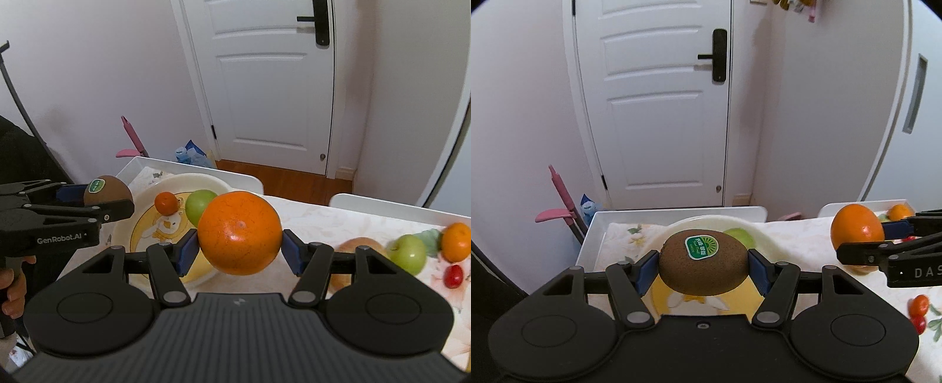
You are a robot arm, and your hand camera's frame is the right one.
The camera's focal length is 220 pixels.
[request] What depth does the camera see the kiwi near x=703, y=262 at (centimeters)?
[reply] Maybe 12.5 centimeters.
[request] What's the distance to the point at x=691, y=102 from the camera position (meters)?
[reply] Its depth is about 1.019 meters.
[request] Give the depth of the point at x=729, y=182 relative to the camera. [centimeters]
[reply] 137.0 centimeters.
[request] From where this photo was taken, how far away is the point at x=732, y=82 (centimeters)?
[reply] 95.7 centimeters or so.
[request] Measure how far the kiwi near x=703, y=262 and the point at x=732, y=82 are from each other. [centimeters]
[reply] roughly 105.3 centimeters
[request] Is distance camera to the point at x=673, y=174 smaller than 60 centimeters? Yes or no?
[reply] No
